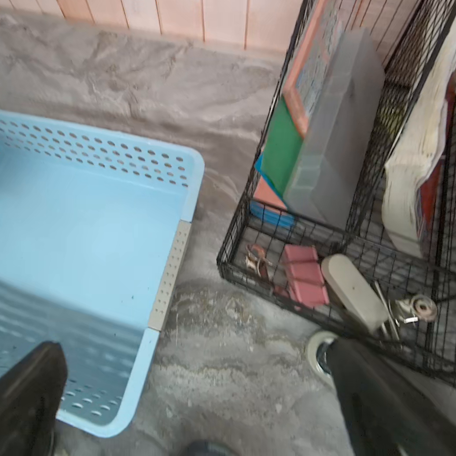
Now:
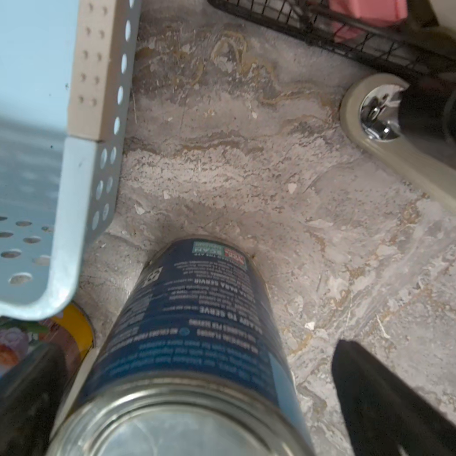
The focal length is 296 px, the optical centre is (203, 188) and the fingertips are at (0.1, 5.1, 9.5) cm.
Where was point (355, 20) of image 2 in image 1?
[300, 303]
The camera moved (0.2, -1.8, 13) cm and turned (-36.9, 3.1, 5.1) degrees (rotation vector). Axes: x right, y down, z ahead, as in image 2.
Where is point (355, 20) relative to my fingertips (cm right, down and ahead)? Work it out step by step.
Match in image 1: (300, 303)
Lens distortion: small, but non-square pixels can throw off triangulation
Estimated depth ≈ 13.0 cm
Right of the camera ≈ 6.8 cm
Down from the camera ≈ -6.9 cm
From the fingertips = (right, down, depth) - fingertips = (6.8, -6.9, 13.0) - (0.1, 5.1, 9.5) = (6.7, -12.0, 3.5) cm
Between the fingers? no
